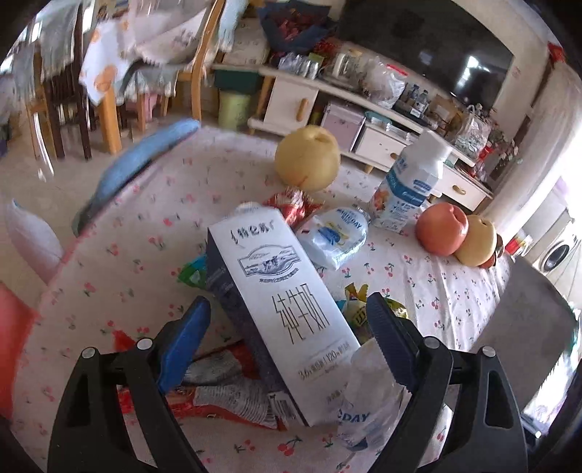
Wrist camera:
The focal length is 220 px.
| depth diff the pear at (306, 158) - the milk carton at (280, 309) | 121 mm. |
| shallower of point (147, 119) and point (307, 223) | Point (307, 223). |
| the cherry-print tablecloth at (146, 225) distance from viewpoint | 186 mm. |
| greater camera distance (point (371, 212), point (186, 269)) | Point (371, 212). |
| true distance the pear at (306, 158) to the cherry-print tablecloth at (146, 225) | 181 mm. |
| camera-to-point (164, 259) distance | 170 mm. |
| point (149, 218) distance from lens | 191 mm. |
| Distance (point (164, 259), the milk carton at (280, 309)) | 119 mm. |
